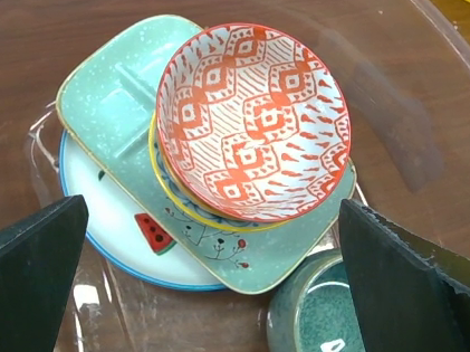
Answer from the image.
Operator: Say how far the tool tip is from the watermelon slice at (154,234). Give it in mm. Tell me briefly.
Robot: roughly 171mm
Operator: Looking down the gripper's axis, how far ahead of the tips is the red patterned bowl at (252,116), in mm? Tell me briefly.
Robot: Approx. 125mm.
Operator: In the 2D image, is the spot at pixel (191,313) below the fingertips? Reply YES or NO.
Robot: YES.
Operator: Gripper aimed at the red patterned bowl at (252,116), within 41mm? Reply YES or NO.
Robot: NO
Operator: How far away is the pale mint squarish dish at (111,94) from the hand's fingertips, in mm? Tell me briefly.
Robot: It measures 219mm.
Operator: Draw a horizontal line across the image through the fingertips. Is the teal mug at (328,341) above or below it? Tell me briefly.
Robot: In the image, the teal mug at (328,341) is below the fingertips.
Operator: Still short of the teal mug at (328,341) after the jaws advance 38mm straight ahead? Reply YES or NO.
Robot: NO
